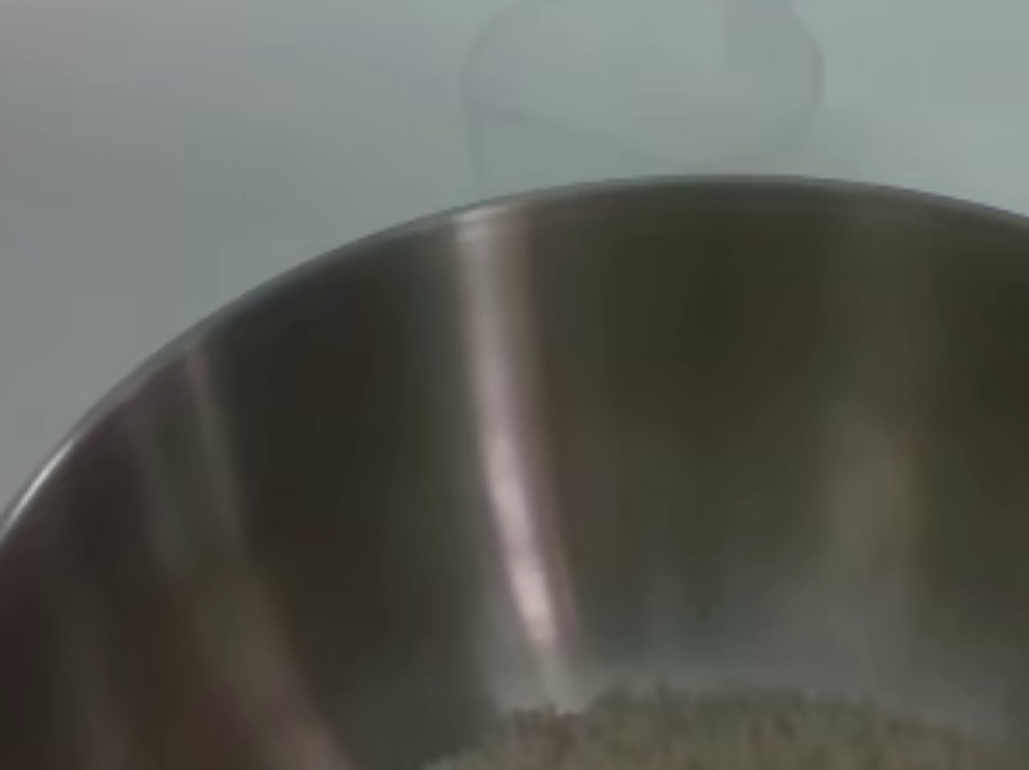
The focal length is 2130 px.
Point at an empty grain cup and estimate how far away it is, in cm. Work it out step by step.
Position in the image: (645, 89)
Edge pixels: (462, 86), (821, 61)
Size in the image = √((821 − 462)² + (86 − 61)²) = 360 px
Actual size ≈ 9.4 cm
Depth = focal length × actual size ÷ size in the image = 2130 × 9.4 ÷ 360 = 55.6 cm
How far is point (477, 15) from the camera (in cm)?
58.0
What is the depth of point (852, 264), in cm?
37.5
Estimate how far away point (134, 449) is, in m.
0.327
